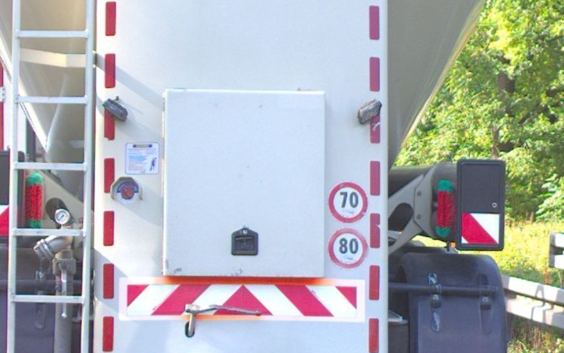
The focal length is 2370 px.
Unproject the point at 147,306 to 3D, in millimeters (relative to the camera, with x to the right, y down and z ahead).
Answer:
(-607, 585, 10742)

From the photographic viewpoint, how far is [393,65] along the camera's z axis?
10984mm

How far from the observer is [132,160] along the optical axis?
1092 centimetres

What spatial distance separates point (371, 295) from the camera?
35.3 feet

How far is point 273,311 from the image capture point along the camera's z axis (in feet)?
35.1

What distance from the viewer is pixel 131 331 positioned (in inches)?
424

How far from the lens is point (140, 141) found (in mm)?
10764

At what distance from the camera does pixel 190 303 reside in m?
10.7

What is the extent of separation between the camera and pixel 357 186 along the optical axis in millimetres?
10902

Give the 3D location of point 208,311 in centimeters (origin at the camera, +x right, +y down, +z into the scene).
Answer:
(-33, 61, 1074)

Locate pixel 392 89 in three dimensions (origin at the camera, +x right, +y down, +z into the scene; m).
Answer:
(0.51, -0.40, 10.97)

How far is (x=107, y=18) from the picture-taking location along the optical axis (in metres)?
11.0
